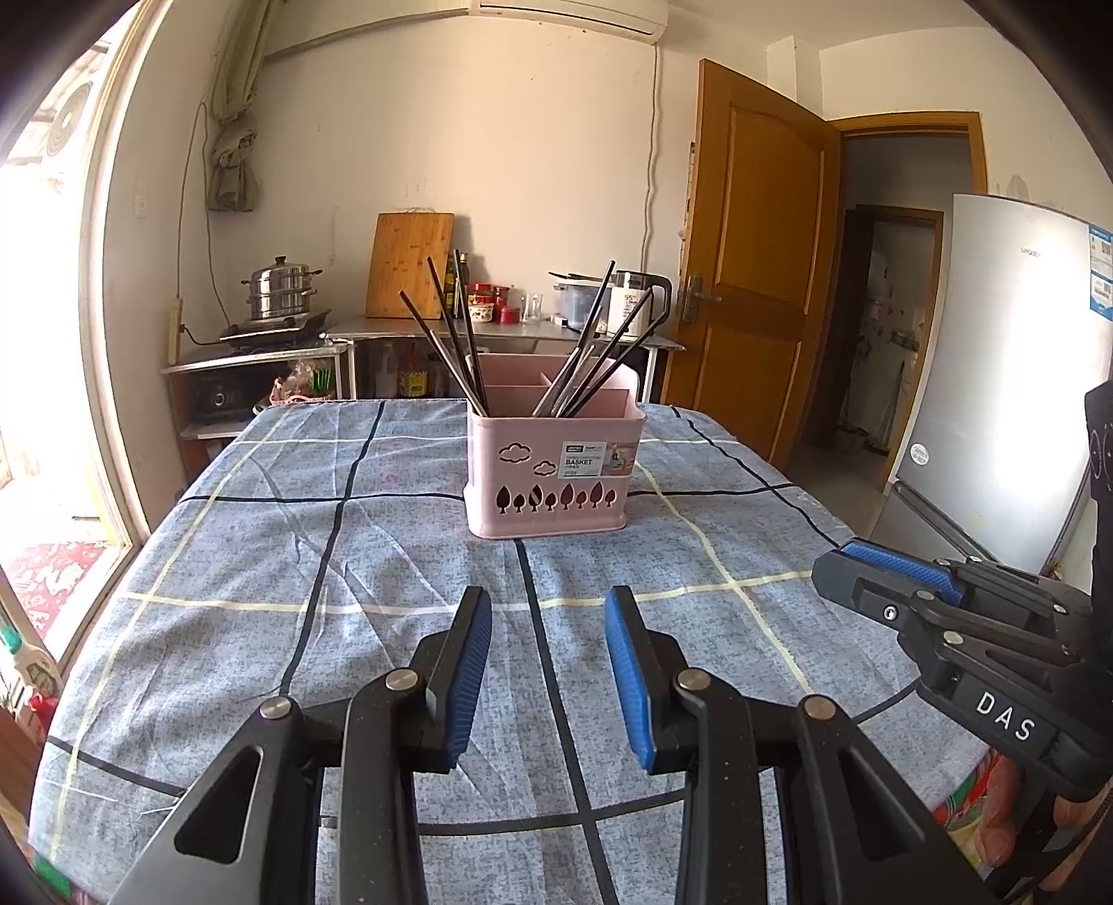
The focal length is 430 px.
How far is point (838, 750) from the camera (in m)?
0.05
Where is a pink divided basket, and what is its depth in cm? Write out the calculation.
Position in the image: (539, 475)
Edges: (468, 443), (635, 453)
Size in pixels = √((635 - 468)² + (453 - 443)²) = 167 px
Actual size ≈ 14.3 cm
Distance from the camera = focal length × actual size / size in pixels = 430 × 14.3 / 167 = 36.8 cm
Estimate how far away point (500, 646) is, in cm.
26.1
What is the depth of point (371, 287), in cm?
143.3
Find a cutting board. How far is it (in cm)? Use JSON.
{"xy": [407, 240], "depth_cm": 138.8}
